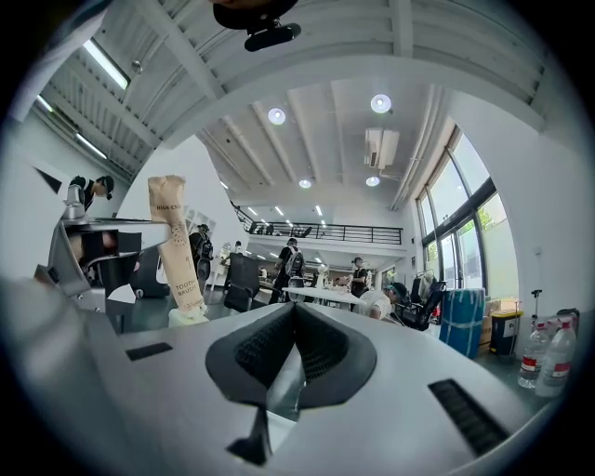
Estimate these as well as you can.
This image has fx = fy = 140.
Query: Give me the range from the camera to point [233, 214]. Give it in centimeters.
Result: ~451.2 centimeters.
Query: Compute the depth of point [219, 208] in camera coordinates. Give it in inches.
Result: ~151.8 inches.
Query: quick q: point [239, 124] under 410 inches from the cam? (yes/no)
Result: Yes.
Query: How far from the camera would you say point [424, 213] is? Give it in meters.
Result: ~4.076 meters.
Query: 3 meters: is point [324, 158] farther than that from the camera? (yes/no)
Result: Yes.
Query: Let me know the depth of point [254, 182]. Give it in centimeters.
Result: ~720.6 centimeters.
